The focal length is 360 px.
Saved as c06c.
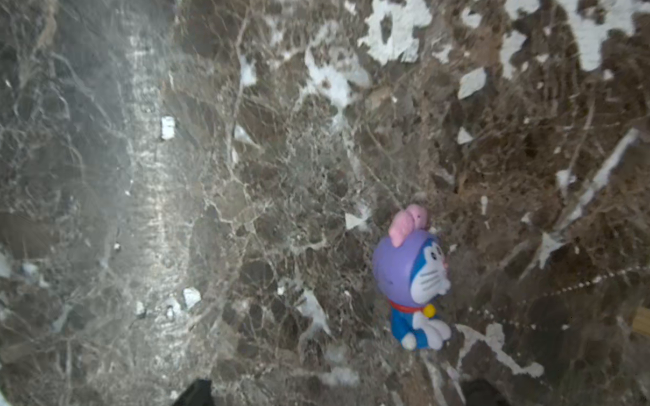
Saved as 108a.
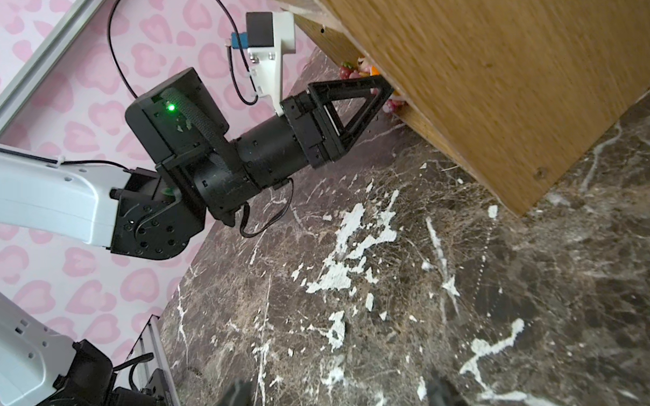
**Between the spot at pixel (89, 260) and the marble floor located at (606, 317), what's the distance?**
About 810 millimeters.

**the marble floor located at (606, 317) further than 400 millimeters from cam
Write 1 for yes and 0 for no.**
0

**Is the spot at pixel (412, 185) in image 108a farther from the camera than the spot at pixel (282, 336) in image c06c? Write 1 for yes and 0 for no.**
1

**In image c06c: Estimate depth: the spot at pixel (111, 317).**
About 149 millimeters.

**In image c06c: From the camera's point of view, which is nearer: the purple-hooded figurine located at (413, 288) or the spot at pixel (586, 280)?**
The purple-hooded figurine located at (413, 288).

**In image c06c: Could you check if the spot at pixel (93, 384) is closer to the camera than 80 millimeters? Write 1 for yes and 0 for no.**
0

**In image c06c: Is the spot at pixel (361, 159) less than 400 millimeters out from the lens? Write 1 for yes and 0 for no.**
1

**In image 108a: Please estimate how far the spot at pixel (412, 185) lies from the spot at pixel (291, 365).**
About 195 millimeters.

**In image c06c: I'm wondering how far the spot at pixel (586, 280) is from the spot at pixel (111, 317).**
About 208 millimeters.

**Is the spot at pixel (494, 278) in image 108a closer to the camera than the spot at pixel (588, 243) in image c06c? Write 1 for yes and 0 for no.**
0

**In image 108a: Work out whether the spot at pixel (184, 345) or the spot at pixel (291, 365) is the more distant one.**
The spot at pixel (184, 345).

